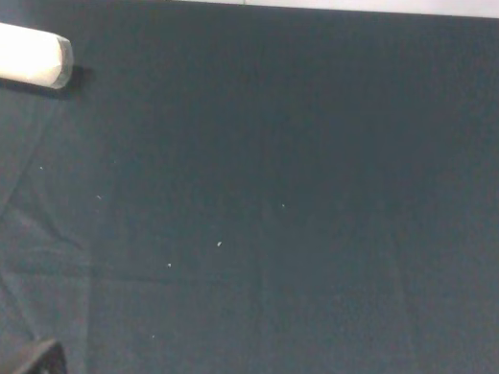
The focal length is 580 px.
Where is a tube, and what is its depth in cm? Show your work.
Position in the image: (13, 59)
Edges: (9, 80), (20, 27)
Span in the image = √((20 - 9)² + (80 - 27)²) = 54 px
Physical span ≈ 5.0 cm
Distance = focal length · physical span / span in the image = 580 · 5.0 / 54 = 53.7 cm
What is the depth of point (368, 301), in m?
0.415
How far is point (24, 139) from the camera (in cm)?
51.2
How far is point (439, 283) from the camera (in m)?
0.425
